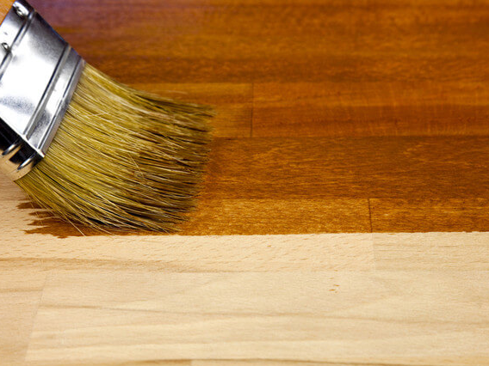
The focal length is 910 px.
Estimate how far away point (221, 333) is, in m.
0.316
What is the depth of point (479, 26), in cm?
41.5
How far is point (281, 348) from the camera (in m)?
0.314
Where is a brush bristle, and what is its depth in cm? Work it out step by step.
Position in the image: (121, 158)
Endpoints: (16, 182), (209, 137)
Apparent span = sqrt((209 - 16)^2 + (182 - 137)^2) = 198 px
Physical span ≈ 7.5 cm
Distance = focal length * physical span / apparent span = 910 * 7.5 / 198 = 34.5 cm
